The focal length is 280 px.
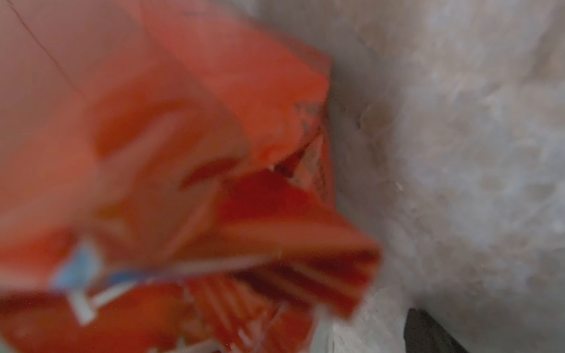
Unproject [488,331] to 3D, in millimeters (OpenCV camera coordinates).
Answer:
(54, 38, 72)

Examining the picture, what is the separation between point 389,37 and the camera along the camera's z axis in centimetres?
5.7

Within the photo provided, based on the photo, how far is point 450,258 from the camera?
70 mm

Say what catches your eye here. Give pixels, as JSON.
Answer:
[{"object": "blurred red bag", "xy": [129, 115]}]

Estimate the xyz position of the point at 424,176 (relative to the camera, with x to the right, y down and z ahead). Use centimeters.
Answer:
(3.4, 0.0, 6.5)

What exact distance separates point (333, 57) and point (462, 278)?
63 mm

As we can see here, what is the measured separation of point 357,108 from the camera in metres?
0.072

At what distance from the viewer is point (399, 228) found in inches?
3.13

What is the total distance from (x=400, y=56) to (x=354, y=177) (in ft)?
0.123

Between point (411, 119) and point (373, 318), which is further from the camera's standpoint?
point (373, 318)

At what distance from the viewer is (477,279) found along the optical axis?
67mm

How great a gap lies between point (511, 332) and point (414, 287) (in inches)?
0.99

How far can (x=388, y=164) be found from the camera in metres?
0.072

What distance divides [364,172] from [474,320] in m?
0.047

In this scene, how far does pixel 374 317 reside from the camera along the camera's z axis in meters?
0.113

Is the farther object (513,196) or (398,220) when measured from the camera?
(398,220)

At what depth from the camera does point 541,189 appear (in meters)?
0.049

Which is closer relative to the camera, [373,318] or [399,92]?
[399,92]
